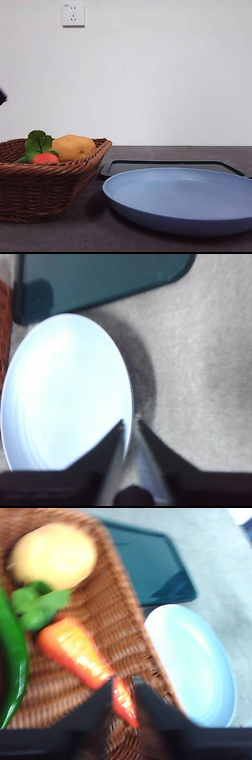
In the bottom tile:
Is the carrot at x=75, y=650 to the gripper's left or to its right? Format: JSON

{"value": "left"}

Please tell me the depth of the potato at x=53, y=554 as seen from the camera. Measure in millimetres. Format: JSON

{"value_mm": 226}

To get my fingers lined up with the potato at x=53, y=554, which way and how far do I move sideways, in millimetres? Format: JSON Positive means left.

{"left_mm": 68}

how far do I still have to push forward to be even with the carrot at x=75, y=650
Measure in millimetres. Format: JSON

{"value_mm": 104}

